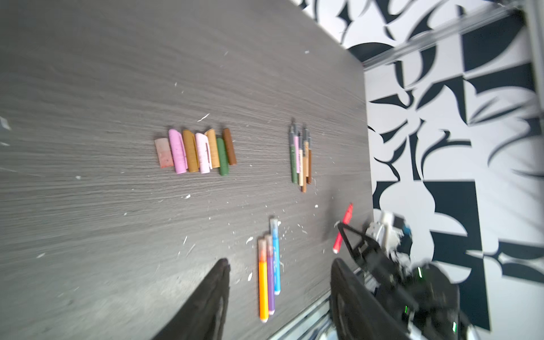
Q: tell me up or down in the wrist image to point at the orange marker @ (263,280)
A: Down.
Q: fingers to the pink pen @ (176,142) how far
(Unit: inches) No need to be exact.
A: About 9 in.
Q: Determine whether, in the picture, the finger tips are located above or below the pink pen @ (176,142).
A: Below.
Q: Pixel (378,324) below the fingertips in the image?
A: Yes.
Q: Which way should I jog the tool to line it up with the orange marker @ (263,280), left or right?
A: Left.
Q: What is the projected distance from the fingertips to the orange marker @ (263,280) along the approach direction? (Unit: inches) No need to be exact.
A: About 6 in.
